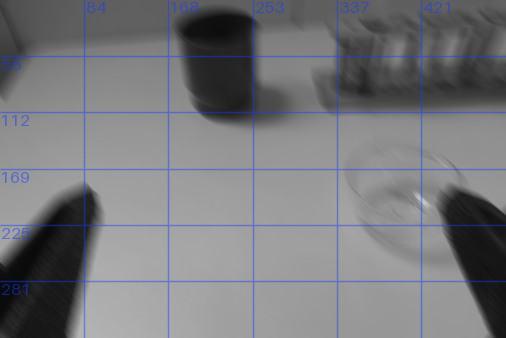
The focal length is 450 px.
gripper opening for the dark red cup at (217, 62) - 76 mm
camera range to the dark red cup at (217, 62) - 436 mm
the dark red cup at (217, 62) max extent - 116 mm
